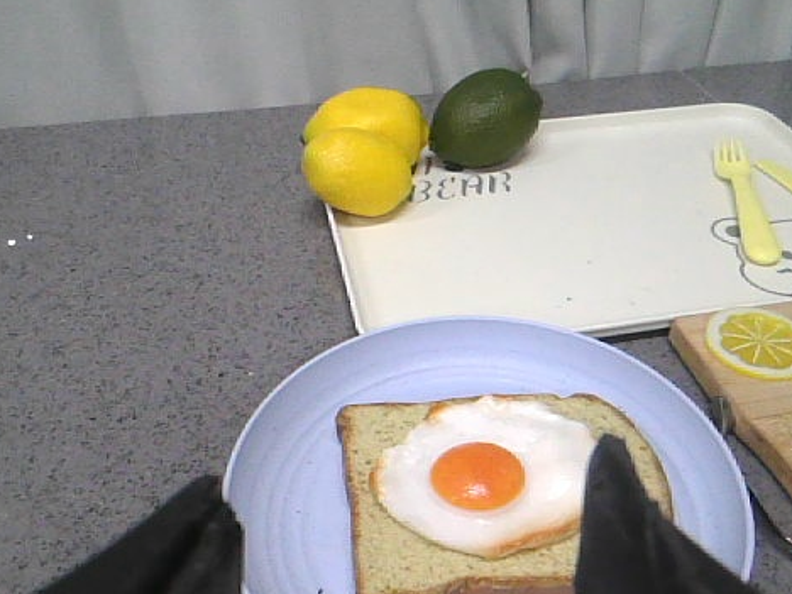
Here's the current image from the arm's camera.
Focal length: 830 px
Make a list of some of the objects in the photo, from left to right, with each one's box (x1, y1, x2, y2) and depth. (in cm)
yellow lemon: [301, 127, 411, 217]; 53.7 cm
yellow lemon: [303, 86, 428, 164]; 57.8 cm
fried egg: [372, 396, 594, 558]; 35.0 cm
metal utensil: [714, 139, 782, 266]; 54.3 cm

